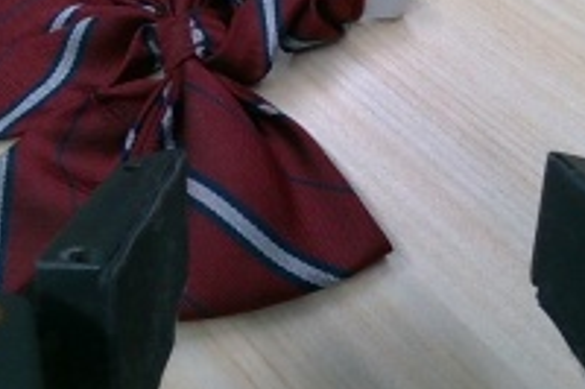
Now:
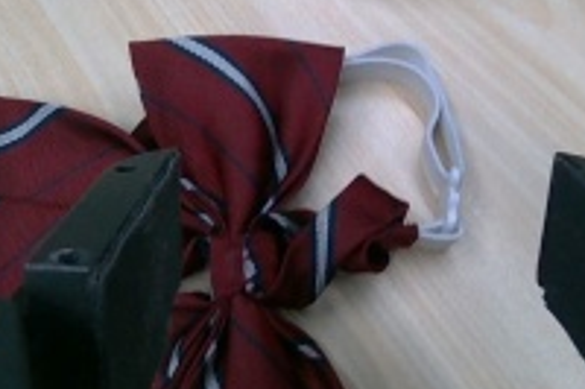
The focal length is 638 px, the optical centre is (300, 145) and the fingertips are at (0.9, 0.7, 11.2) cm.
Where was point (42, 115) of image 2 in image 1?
out of view
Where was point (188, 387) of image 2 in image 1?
[148, 154]
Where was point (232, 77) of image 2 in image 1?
out of view
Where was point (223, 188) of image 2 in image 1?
out of view
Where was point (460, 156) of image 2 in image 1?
out of view
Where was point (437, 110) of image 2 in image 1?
out of view
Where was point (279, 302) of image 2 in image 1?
[231, 63]
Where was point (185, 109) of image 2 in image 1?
out of view
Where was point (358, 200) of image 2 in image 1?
out of view
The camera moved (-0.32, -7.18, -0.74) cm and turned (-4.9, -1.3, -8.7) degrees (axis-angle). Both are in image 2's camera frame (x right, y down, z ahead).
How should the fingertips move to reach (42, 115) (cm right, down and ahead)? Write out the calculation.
In image 1: out of view, so can't triangulate
Depth by eye ≈ 18.6 cm
Right of the camera = (x - centre x) * depth / focal length = (42 - 300) * 18.6 / 638 = -7.5 cm
Down from the camera = (y - centre y) * depth / focal length = (115 - 145) * 18.6 / 638 = -0.9 cm
From the fingertips = (right, down, depth) - fingertips = (-7.5, -0.9, 18.6) - (0.9, 0.7, 11.2) = (-8.4, -1.6, 7.4) cm
Between the fingers? no
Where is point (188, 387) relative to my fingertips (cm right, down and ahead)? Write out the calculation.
In image 1: (148, 154)
Lens distortion: small
Corrected for the turn = (148, 154) rotated by (4.9, 1.3, 8.7) degrees = (167, 78)
Disparity in y = 78 - 387 = -309 px
Pixels from centre = 78 - 145 = -67 px
Depth = (focal length * move down - pixels from centre * move ahead) / disparity = (638 * (-7.18) - (-67) * (-0.74)) / (-309) = (-4580.84 - 49.58) / (-309) = -4630.42 / (-309) = 15.0 cm
Right of the camera = (x - centre x) * depth / focal length = (188 - 300) * 15.0 / 638 = -2.6 cm
Down from the camera = (y - centre y) * depth / focal length = (387 - 145) * 15.0 / 638 = 5.7 cm
From the fingertips = (right, down, depth) - fingertips = (-2.6, 5.7, 15.0) - (0.9, 0.7, 11.2) = (-3.5, 5.0, 3.8) cm
Between the fingers? no
